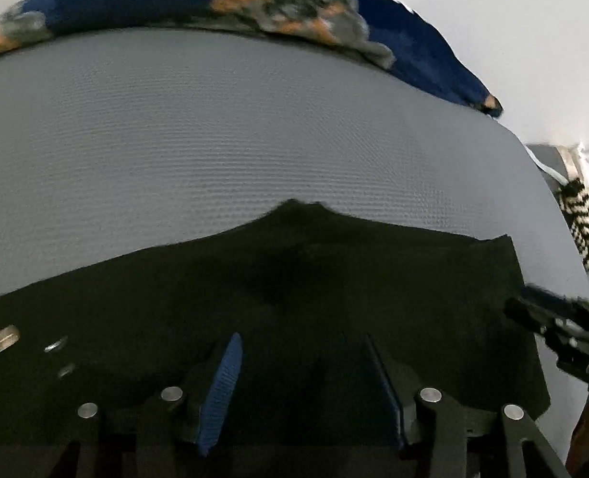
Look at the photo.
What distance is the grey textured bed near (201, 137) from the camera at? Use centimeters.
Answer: 22.3cm
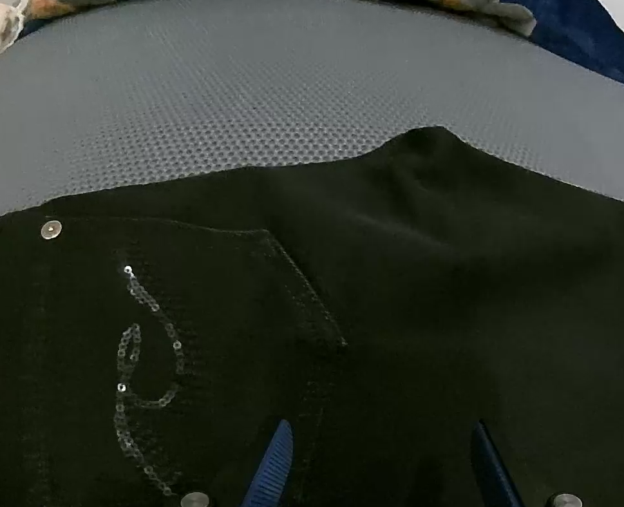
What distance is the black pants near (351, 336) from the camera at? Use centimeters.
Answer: 15.5cm
